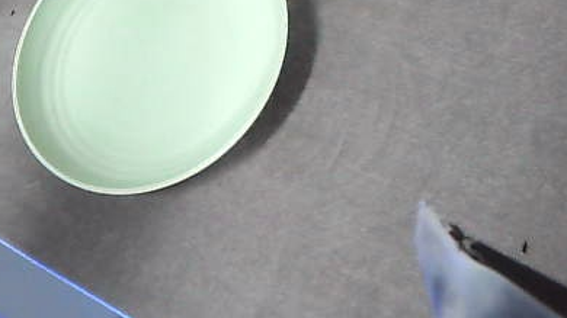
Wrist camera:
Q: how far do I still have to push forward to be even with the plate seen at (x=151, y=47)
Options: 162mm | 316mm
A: 316mm
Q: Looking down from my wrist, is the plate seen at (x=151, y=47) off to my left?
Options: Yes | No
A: Yes
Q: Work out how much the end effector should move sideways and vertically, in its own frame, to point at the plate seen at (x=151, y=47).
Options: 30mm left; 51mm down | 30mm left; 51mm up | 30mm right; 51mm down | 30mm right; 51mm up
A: 30mm left; 51mm down
